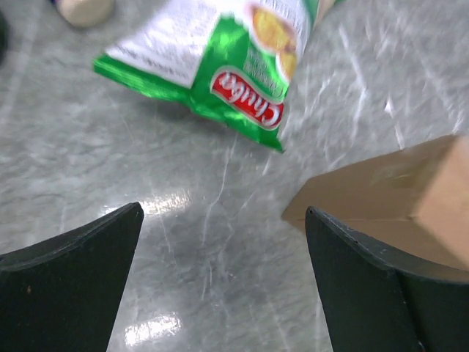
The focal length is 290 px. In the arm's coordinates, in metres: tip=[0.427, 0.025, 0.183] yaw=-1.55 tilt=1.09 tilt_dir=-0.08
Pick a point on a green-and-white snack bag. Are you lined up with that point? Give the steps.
Green-and-white snack bag: pixel (223, 58)
Going straight down, the gripper lands at: (200, 223)
Gap right in the picture ~ 0.008 m
Gap up in the picture ~ 0.132 m
Picture right, in the arm's axes = (cos(yaw), sin(yaw)) = (cos(-1.55), sin(-1.55)) = (0.021, -1.000)
Picture up, in the arm's axes = (-sin(yaw), cos(yaw)) = (1.000, 0.021)
Move = gap right * picture right + gap up * picture up = 0.008 * (0.021, -1.000) + 0.132 * (1.000, 0.021) = (0.132, -0.005) m
New position = tip + move = (0.427, 0.025) + (0.132, -0.005) = (0.559, 0.020) m
Length of the move = sqrt(0.132**2 + (-0.005)**2) = 0.132 m
Lined up (within 0.02 m)? 0.132 >= 0.02, so no
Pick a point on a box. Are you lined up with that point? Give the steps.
Box: pixel (404, 197)
Going straight down, the gripper lands at: (200, 223)
Gap right in the picture ~ 0.101 m
Gap up in the picture ~ 0.010 m
Picture right, in the arm's axes = (cos(yaw), sin(yaw)) = (cos(-1.55), sin(-1.55)) = (0.021, -1.000)
Picture up, in the arm's axes = (-sin(yaw), cos(yaw)) = (1.000, 0.021)
Move = gap right * picture right + gap up * picture up = 0.101 * (0.021, -1.000) + 0.010 * (1.000, 0.021) = (0.012, -0.101) m
New position = tip + move = (0.427, 0.025) + (0.012, -0.101) = (0.439, -0.076) m
Length of the move = sqrt(0.012**2 + (-0.101)**2) = 0.102 m
Lined up (within 0.02 m)? 0.102 >= 0.02, so no
